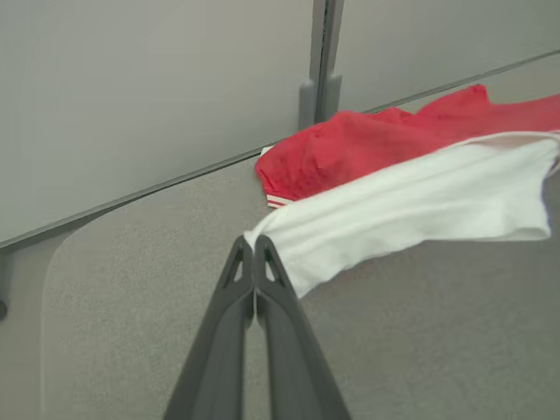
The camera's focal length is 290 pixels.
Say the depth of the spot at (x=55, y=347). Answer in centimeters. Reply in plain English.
The spot at (x=55, y=347) is at a depth of 28.8 cm.
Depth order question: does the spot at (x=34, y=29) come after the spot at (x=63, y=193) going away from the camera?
no
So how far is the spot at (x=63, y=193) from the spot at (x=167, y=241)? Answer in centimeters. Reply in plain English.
The real-world distance between the spot at (x=63, y=193) and the spot at (x=167, y=241) is approximately 47.1 cm.
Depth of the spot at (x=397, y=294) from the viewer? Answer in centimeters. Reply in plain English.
Seen from the camera, the spot at (x=397, y=294) lies at a depth of 30.0 cm.
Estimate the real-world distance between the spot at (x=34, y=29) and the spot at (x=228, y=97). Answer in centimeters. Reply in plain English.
The vector from the spot at (x=34, y=29) to the spot at (x=228, y=97) has a length of 35.8 cm.
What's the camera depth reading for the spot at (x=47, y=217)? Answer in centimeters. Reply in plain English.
The spot at (x=47, y=217) is at a depth of 66.7 cm.
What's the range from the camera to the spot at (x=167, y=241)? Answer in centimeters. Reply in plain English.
From the lens, the spot at (x=167, y=241) is about 35.3 cm away.
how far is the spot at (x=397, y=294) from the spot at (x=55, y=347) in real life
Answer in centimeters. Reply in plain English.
In the real scene, the spot at (x=55, y=347) and the spot at (x=397, y=294) are separated by 37.7 cm, point to point.
